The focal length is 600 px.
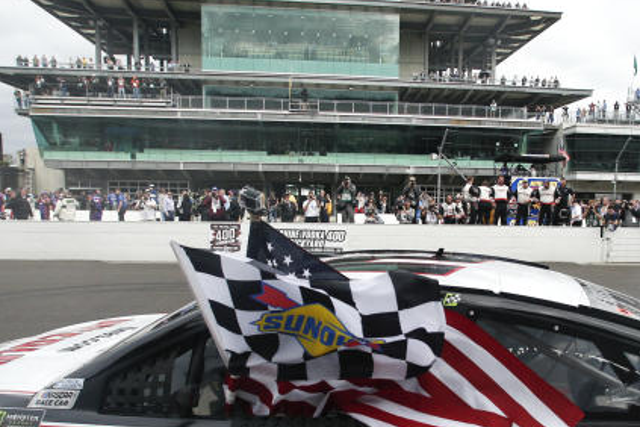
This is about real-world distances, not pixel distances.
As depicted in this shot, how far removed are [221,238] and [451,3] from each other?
36331mm

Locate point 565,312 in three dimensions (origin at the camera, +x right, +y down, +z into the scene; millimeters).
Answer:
(856, 346, 1972)

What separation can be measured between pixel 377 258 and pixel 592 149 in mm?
48266

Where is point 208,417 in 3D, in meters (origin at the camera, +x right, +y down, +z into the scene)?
(-0.37, 0.70, 2.04)

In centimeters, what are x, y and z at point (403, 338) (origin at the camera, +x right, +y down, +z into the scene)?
(27, 40, 183)

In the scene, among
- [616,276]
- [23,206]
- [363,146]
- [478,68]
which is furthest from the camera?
[478,68]

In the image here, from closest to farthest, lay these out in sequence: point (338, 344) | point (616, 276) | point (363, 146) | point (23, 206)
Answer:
point (338, 344)
point (616, 276)
point (23, 206)
point (363, 146)

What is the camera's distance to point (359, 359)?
184cm

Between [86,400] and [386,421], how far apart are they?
42.0 inches

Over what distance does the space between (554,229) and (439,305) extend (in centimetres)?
1399

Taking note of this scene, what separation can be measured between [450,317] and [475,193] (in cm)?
1698

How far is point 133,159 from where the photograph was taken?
40895mm

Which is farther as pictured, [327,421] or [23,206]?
[23,206]

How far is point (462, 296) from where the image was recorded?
6.74 ft

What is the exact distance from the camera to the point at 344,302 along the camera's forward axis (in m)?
1.91

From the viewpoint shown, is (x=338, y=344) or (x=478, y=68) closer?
(x=338, y=344)

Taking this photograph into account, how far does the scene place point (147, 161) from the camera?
40752mm

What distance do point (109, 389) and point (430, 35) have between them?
51.0 meters

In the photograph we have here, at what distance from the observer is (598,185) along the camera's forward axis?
4611cm

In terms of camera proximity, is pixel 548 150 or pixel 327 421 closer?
pixel 327 421

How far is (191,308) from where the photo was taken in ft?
7.30

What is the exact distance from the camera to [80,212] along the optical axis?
72.4 feet

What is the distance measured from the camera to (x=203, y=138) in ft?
135
